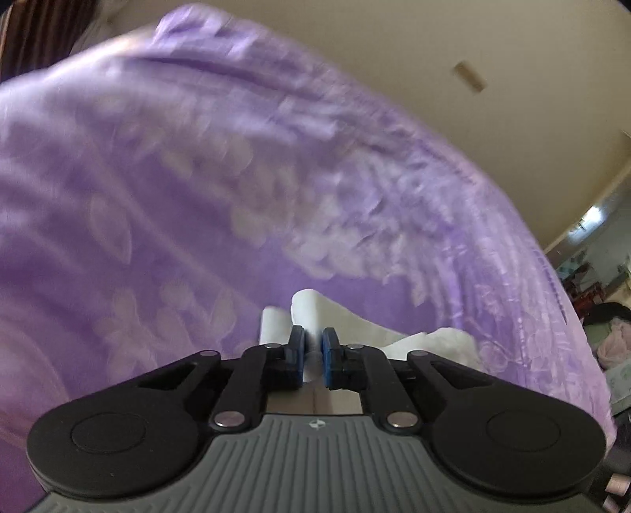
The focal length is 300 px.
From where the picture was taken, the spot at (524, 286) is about 58cm away.
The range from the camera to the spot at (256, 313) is 19cm.
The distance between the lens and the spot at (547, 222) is 216cm.
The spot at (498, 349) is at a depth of 37cm.
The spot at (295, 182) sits 29cm from the camera.
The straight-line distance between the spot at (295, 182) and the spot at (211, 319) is 18cm.
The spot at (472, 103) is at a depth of 149cm.
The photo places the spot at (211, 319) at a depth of 17cm.
